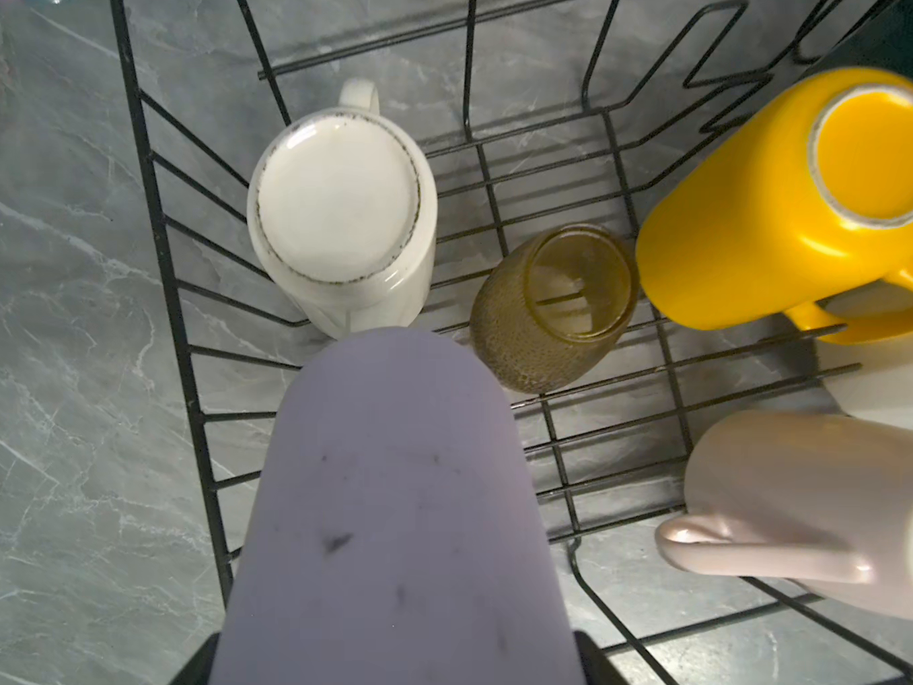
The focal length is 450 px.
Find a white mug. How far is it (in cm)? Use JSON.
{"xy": [875, 512], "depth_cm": 16.0}
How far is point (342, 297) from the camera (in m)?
0.192
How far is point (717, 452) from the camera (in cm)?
23.3
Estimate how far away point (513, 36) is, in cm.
30.5
